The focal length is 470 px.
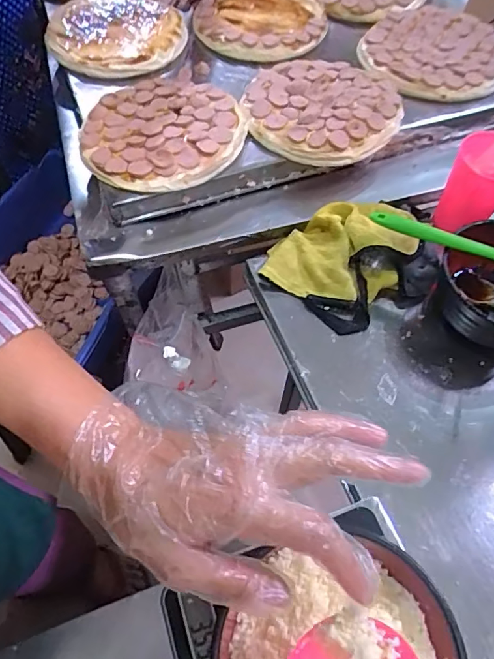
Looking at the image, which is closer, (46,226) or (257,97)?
(257,97)

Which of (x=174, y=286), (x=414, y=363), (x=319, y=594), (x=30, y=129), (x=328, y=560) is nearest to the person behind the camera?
(x=328, y=560)

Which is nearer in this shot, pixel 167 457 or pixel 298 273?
pixel 167 457

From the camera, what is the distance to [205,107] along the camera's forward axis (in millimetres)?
578

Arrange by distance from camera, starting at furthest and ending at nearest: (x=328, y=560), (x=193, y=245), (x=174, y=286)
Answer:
(x=174, y=286), (x=193, y=245), (x=328, y=560)

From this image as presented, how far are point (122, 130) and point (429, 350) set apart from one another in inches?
17.20

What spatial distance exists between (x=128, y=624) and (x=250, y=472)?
0.719 ft

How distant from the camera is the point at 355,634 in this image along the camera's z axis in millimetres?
247

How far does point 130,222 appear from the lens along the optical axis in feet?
1.850

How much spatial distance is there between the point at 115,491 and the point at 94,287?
2.220 feet

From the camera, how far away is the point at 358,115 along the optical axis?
0.569 metres

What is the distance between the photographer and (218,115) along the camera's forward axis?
571 mm

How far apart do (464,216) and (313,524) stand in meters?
0.457

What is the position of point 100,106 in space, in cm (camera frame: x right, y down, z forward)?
(-18.3, -27.9, 59.1)

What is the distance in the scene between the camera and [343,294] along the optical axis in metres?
0.527

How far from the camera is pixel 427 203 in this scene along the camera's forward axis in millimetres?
619

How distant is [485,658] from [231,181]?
52.5 cm

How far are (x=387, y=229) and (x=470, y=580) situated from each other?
345mm

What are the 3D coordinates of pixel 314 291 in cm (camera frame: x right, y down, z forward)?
(7.6, -4.3, 53.6)

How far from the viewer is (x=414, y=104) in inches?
24.65

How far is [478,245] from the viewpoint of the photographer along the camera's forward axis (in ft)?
1.572

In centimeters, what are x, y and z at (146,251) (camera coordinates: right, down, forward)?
(-11.5, -9.0, 54.6)

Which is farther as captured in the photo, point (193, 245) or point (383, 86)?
point (383, 86)
